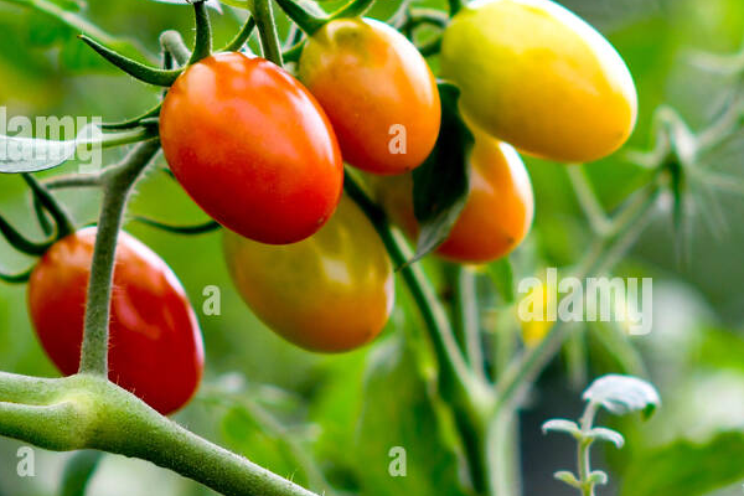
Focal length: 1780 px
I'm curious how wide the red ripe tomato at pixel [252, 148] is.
2.9 centimetres
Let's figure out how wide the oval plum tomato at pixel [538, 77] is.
2.2 centimetres
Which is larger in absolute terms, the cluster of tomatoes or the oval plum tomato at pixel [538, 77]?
the cluster of tomatoes
